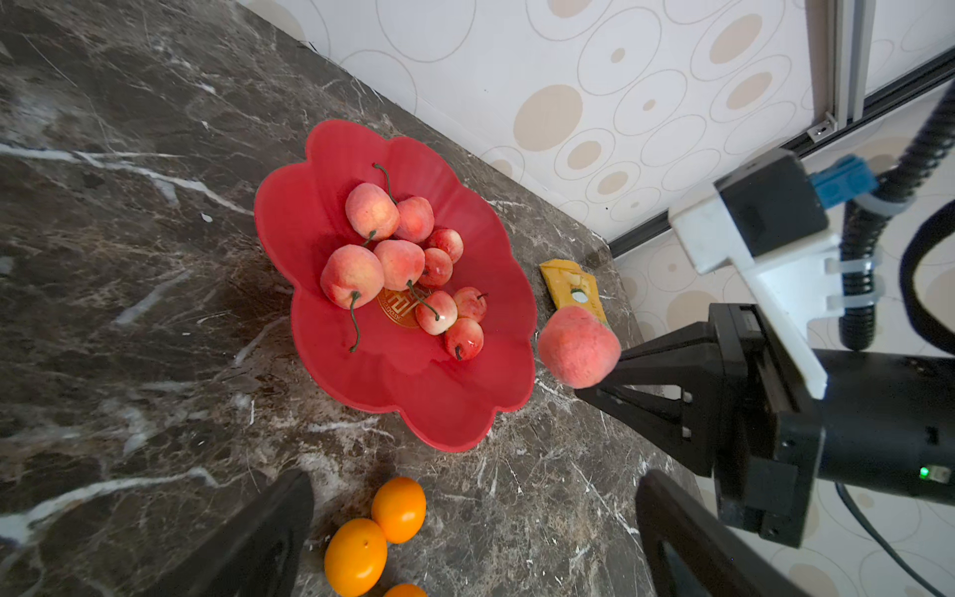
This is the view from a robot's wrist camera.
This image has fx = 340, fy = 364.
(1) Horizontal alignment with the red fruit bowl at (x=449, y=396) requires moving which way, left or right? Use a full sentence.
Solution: The side of the gripper that the red fruit bowl at (x=449, y=396) is on is the left.
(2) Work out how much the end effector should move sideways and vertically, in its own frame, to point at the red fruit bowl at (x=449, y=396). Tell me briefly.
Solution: Move 1.8 cm to the left and 9.6 cm down.
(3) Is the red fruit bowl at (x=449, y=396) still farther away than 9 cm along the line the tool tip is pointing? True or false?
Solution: true
